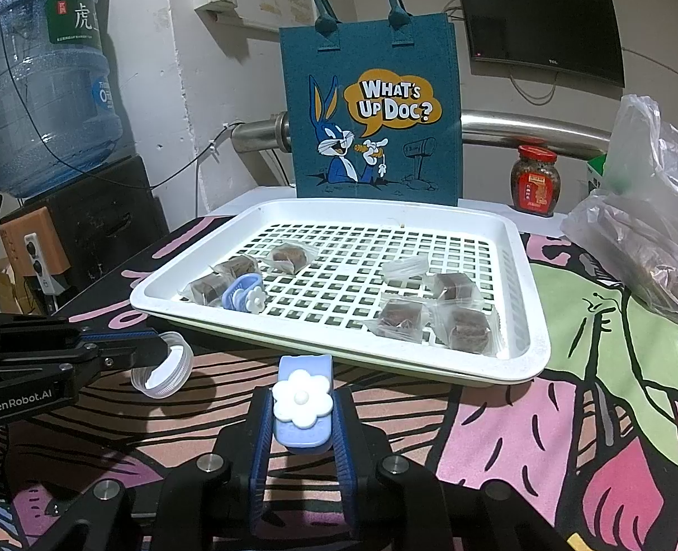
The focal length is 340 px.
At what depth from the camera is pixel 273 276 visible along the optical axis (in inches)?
12.36

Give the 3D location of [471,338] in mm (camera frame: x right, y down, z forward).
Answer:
(82, 37, 197)

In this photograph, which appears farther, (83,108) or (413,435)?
(83,108)

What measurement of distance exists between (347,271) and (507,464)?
213 millimetres

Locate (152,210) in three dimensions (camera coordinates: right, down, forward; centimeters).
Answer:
(-34.7, -13.0, 57.4)

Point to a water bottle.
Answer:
[42, 84]

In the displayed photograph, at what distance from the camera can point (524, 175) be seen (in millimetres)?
455

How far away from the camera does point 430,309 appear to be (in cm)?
22.1

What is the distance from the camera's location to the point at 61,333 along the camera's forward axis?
15.4 centimetres

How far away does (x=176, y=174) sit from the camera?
0.56 m

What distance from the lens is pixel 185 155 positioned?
554 millimetres

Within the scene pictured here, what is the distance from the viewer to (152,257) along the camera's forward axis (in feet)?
1.36

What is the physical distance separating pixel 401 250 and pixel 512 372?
0.20 metres

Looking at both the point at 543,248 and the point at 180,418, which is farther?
the point at 543,248

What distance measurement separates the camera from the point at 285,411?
10.9cm

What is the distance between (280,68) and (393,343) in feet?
2.76

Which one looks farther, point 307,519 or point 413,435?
point 413,435

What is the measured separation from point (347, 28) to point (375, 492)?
549 mm

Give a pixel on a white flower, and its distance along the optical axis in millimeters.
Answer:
(302, 403), 111 millimeters
